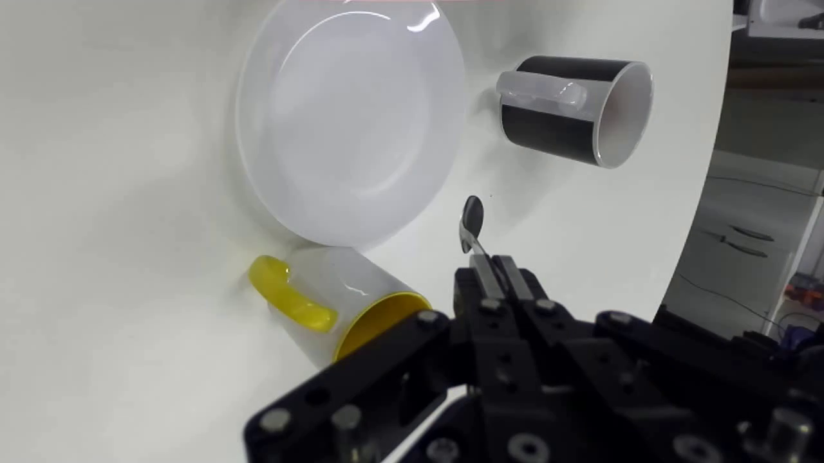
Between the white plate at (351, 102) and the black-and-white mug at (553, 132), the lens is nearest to the white plate.
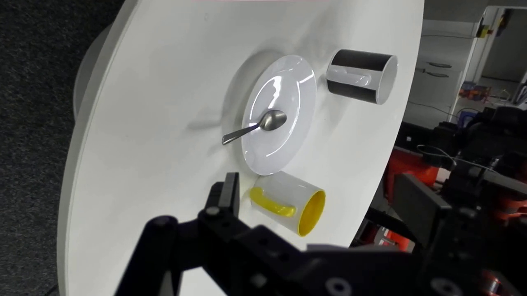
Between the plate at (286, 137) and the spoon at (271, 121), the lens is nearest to the spoon.
